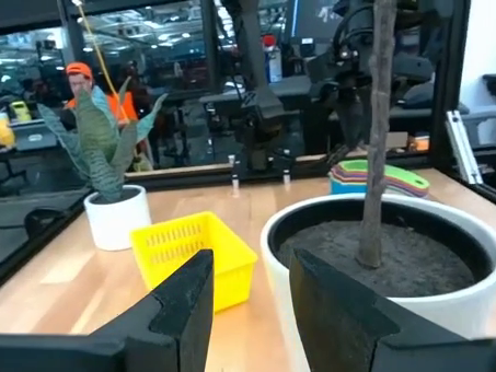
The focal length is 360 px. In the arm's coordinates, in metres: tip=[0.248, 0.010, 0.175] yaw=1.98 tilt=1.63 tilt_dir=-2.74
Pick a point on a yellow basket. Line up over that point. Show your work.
Yellow basket: pixel (166, 242)
Going straight down, the gripper lands: below the picture
Gap right in the picture ≈ -0.093 m
Gap up in the picture ≈ 0.338 m
Picture right, in the arm's axes = (cos(yaw), sin(yaw)) = (cos(1.98), sin(1.98)) = (-0.398, 0.917)
Picture up, in the arm's axes = (-sin(yaw), cos(yaw)) = (-0.917, -0.398)
Move = gap right · picture right + gap up · picture up = -0.093 · (-0.398, 0.917) + 0.338 · (-0.917, -0.398) = (-0.273, -0.220) m
Target = tip + move = (0.248, 0.010) + (-0.273, -0.220) = (-0.025, -0.210) m
Distance to move = √((-0.273)² + (-0.220)²) = 0.351 m
Lined up already (within 0.02 m)? 0.351 ≥ 0.02, so no
